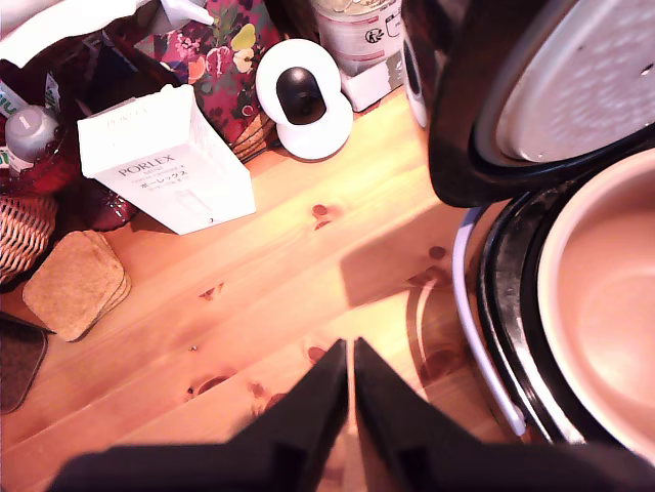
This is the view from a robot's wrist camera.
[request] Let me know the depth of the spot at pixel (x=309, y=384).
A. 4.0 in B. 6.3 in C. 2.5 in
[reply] A
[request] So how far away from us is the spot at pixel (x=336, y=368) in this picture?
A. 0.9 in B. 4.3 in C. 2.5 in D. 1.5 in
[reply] B
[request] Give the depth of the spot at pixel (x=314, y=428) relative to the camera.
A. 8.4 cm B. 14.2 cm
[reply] A
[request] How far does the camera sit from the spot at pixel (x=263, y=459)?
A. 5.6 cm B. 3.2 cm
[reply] A
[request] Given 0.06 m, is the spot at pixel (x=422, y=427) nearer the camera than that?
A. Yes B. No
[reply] B
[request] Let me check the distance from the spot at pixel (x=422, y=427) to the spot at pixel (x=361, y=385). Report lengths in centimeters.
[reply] 2.3 cm.
